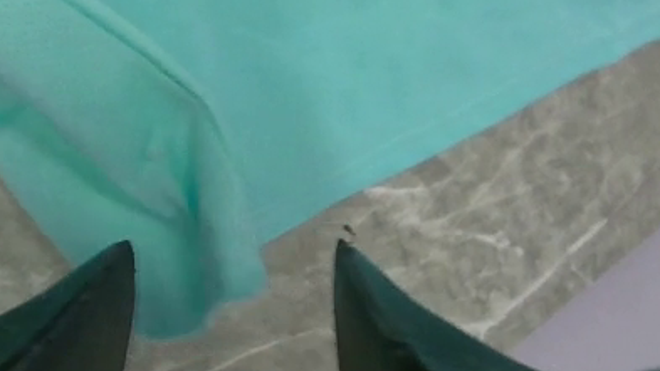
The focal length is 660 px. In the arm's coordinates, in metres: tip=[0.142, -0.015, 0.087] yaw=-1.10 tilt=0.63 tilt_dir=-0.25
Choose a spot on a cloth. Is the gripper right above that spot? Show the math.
Cloth: pixel (210, 5)
Spot straight below the gripper: (133, 141)
Error right in the picture ≈ 0.032 m
Error up in the picture ≈ 0.041 m
Picture right, in the arm's axes = (cos(yaw), sin(yaw)) = (cos(-1.10), sin(-1.10)) = (0.454, -0.891)
Picture up, in the arm's axes = (-sin(yaw), cos(yaw)) = (0.891, 0.454)
Move = error right * picture right + error up * picture up = 0.032 * (0.454, -0.891) + 0.041 * (0.891, 0.454) = (0.051, -0.010) m
Target = tip + move = (0.142, -0.015) + (0.051, -0.010) = (0.193, -0.025) m
Distance to move = sqrt(0.051^2 + (-0.010)^2) = 0.052 m
Lined up (within 0.02 m)? 0.052 >= 0.02, so no
